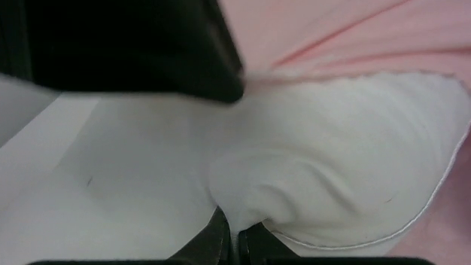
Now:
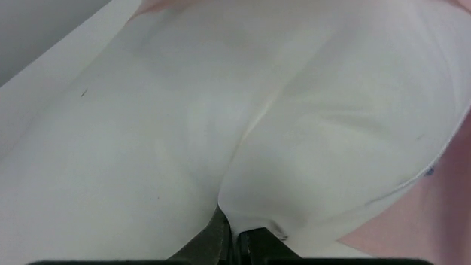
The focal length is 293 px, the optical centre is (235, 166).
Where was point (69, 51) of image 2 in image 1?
[51, 120]
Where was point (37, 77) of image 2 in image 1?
[22, 147]
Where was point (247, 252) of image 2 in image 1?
on the gripper
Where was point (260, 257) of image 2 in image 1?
on the gripper
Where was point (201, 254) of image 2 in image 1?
on the gripper
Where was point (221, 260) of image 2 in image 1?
on the gripper
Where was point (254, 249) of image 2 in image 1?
on the gripper
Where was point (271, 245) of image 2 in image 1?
on the gripper
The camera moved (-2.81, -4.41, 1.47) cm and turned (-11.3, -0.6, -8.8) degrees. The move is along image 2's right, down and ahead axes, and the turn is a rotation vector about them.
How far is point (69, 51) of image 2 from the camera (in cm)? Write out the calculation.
Match in image 1: (51, 120)
Lens distortion: small
With the camera's turn undone = (51, 120) rotated by (11.3, 0.6, 8.8) degrees = (58, 29)
Parallax in y = 29 − 51 = -22 px
Pixels from centre = 29 − 166 = -137 px
Depth = (focal length × move down − pixels from centre × move ahead) ÷ parallax = (293 × (-4.41) − (-137) × 1.47) ÷ (-22) = (-1292.13 − (-201.39)) ÷ (-22) = -1090.74 ÷ (-22) = 49.6 cm
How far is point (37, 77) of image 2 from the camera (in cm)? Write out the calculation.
Match in image 1: (22, 147)
Lens distortion: small
With the camera's turn undone = (22, 147) rotated by (11.3, 0.6, 8.8) degrees = (27, 54)
Parallax in y = 54 − 77 = -23 px
Pixels from centre = 54 − 166 = -112 px
Depth = (focal length × move down − pixels from centre × move ahead) ÷ parallax = (293 × (-4.41) − (-112) × 1.47) ÷ (-23) = (-1292.13 − (-164.64)) ÷ (-23) = -1127.49 ÷ (-23) = 49.0 cm
